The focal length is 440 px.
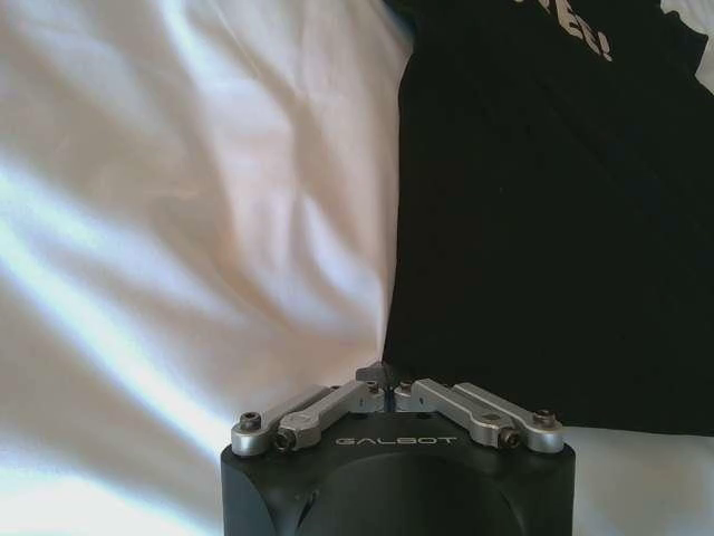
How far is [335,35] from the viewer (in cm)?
29.1

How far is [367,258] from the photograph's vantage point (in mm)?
241

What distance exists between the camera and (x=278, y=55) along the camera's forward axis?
0.878ft

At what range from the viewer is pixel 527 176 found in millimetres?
321

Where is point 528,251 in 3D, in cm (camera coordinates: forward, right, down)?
(29.2, 11.3, -1.5)

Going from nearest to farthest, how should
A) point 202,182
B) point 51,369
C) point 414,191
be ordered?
point 51,369
point 202,182
point 414,191

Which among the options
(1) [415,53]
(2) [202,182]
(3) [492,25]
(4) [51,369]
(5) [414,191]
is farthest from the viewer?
(3) [492,25]

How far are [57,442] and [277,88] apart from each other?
0.207 meters

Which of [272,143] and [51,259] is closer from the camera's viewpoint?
[51,259]

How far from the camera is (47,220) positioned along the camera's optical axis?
0.597ft

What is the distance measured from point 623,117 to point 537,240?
9.57 inches

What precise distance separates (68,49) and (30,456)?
0.191 m

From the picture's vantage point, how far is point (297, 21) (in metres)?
0.283

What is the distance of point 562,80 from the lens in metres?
0.415

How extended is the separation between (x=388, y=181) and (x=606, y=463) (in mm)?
214

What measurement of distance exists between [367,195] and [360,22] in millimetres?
140

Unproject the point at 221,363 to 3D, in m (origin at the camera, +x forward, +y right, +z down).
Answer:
(0.191, -0.060, 0.039)

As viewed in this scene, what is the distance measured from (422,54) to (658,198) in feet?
0.840

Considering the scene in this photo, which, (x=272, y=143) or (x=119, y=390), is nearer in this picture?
(x=119, y=390)

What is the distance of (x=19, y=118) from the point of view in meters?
0.194

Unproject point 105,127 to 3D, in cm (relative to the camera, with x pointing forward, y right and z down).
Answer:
(21.0, -12.2, -7.0)

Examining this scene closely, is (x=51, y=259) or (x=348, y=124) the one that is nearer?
(x=51, y=259)

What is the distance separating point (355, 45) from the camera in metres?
0.295
